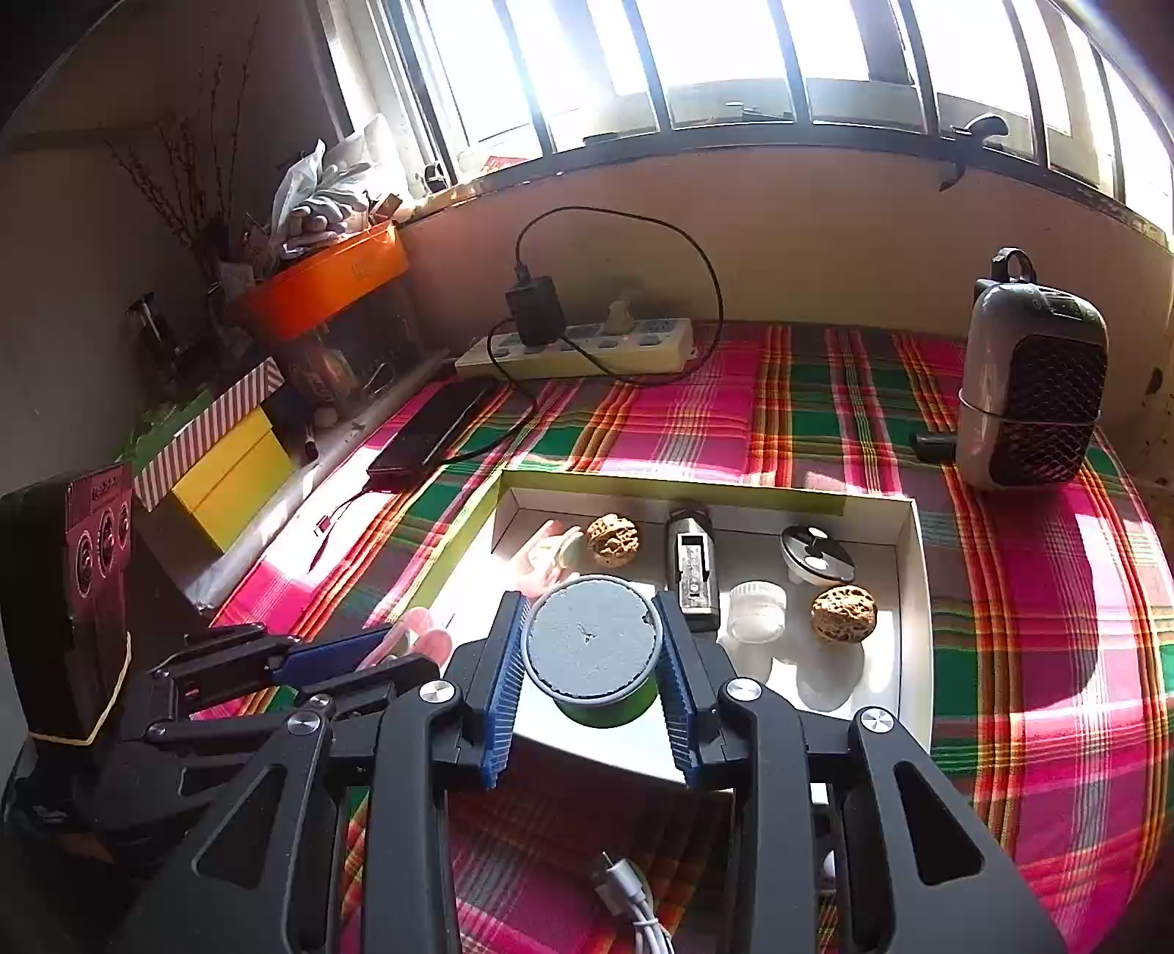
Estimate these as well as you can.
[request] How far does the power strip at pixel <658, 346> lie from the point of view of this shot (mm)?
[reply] 391
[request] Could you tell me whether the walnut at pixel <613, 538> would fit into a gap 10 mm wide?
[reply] no
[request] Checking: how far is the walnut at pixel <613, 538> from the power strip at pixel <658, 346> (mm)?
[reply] 226
